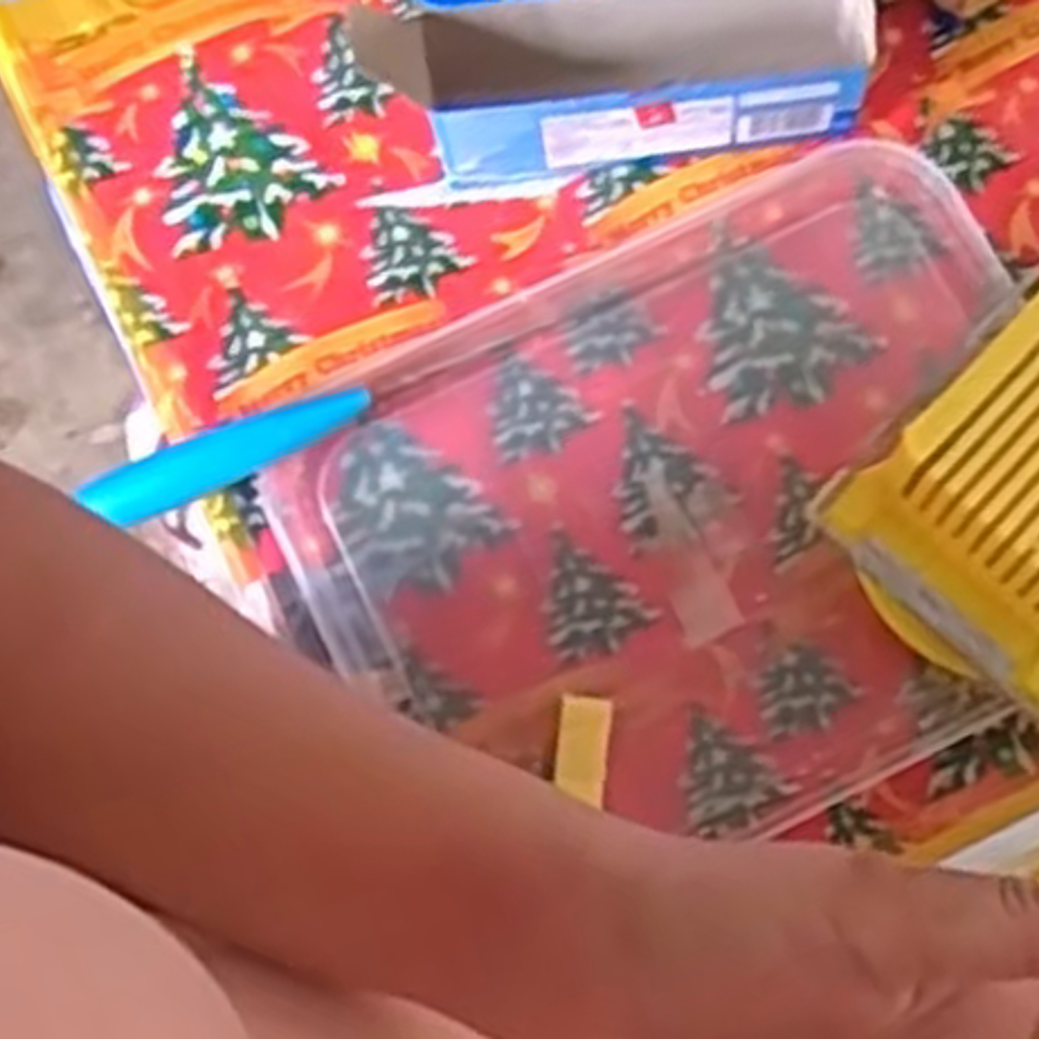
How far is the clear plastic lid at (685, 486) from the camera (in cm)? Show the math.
Edges: (316, 631), (1017, 299)
Actual size ≈ 31.0 cm
Apparent size = √((1017 − 316)² + (631 − 299)²) = 776 px
Focal length ≈ 1560 px
Distance = focal length × actual size ÷ apparent size = 1560 × 31.0 ÷ 776 = 62.3 cm
